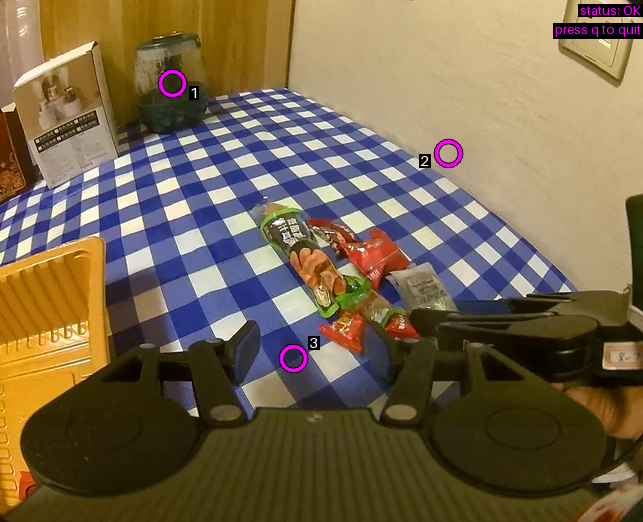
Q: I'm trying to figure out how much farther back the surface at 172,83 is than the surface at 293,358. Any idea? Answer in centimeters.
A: 16.7 centimeters
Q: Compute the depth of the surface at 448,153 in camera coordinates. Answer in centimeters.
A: 37.8 centimeters
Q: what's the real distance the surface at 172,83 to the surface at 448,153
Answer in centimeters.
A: 42.5 centimeters
